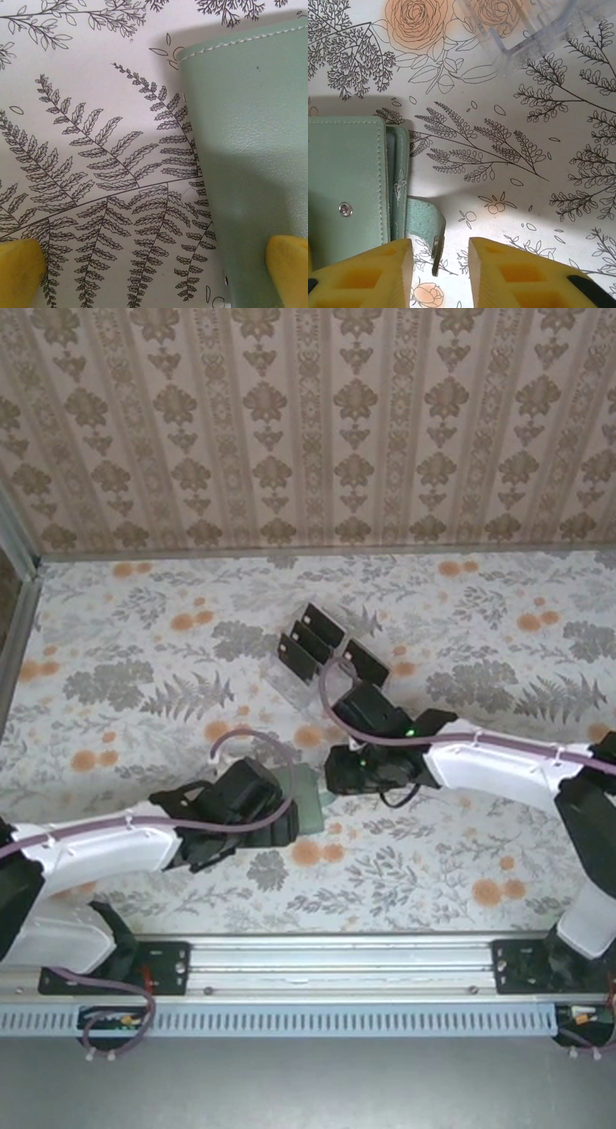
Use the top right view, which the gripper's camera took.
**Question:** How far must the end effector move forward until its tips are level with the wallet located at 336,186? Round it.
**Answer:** about 2 inches

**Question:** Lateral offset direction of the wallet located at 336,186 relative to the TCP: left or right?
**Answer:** left

